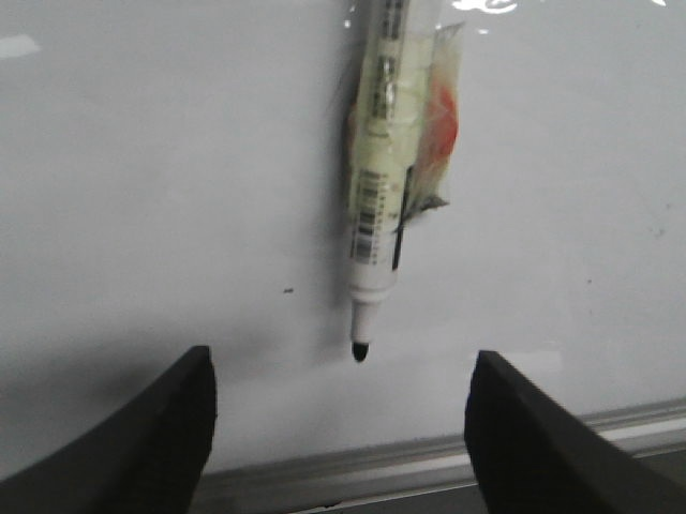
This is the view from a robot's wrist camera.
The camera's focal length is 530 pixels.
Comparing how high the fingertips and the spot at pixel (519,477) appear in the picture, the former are higher.
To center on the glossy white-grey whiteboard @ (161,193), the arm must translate left.
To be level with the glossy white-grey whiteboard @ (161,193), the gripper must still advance 2 inches.
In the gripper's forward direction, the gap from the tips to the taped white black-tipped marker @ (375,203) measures 1 inch.
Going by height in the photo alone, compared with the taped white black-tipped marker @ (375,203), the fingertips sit lower.
